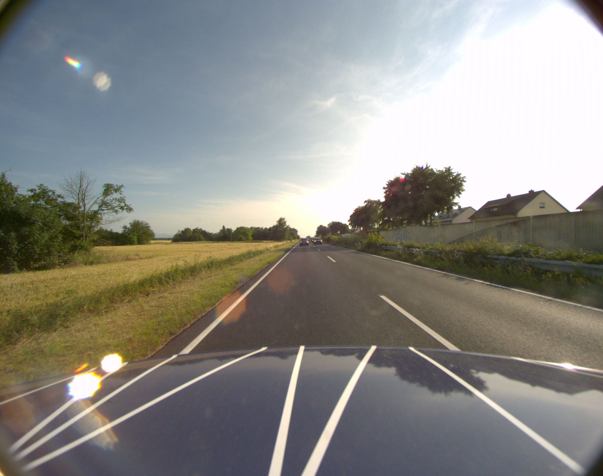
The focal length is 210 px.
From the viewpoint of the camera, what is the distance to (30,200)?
16.2 meters

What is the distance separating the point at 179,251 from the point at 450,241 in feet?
135

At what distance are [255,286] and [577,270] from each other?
911 centimetres

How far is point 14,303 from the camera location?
23.3 ft

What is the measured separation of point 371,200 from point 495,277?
74.8 m

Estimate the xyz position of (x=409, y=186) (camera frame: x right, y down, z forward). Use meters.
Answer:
(21.18, -10.78, 42.05)

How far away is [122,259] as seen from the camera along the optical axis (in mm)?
23337

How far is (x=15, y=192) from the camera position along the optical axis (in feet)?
48.6

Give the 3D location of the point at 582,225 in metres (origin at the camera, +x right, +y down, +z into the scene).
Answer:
(19.52, -1.02, 14.77)

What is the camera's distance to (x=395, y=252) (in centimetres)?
1615

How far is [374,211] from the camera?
256ft

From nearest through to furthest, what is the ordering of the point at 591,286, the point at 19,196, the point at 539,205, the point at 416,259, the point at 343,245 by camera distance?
the point at 591,286 < the point at 416,259 < the point at 19,196 < the point at 343,245 < the point at 539,205

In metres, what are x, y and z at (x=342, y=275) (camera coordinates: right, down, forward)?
(1.71, 1.52, 9.14)

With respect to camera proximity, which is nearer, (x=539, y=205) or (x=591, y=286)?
(x=591, y=286)

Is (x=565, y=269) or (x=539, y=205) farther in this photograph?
(x=539, y=205)

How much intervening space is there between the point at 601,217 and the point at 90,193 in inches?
1830

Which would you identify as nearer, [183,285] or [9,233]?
[183,285]

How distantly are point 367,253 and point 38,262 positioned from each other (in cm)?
2584

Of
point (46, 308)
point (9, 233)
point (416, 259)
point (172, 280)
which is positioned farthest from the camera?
point (9, 233)

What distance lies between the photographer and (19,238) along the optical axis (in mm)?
14374

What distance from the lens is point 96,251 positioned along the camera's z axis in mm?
23054

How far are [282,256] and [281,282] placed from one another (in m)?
11.4

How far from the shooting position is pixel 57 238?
1774 centimetres
